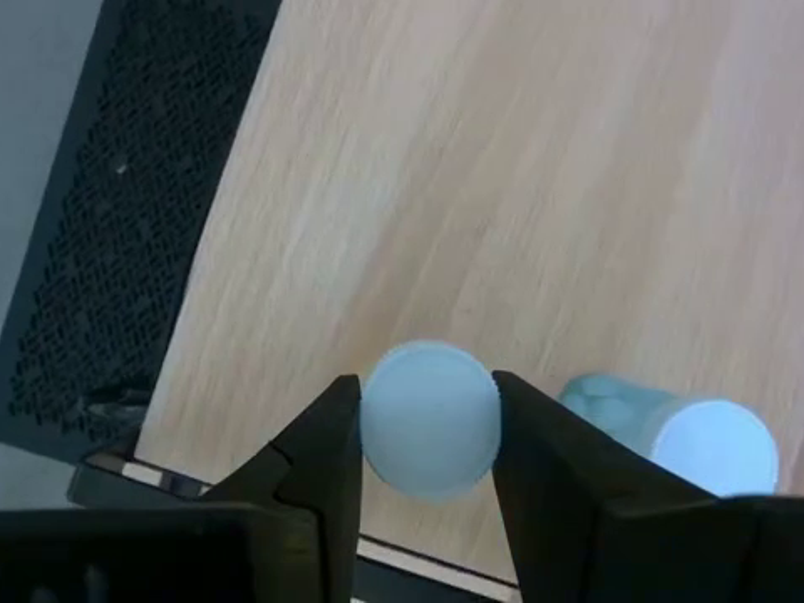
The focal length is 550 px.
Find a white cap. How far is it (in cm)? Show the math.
Pixel: (432, 399)
Edge pixels: (430, 342), (430, 499)
Span in the image = 499 - 342 = 157 px
Physical span ≈ 2.7 cm
Distance from the camera = focal length * physical span / span in the image = 550 * 2.7 / 157 = 9.5 cm
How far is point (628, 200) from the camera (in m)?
0.17
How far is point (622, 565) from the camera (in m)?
0.06
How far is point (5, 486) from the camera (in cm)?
103.5
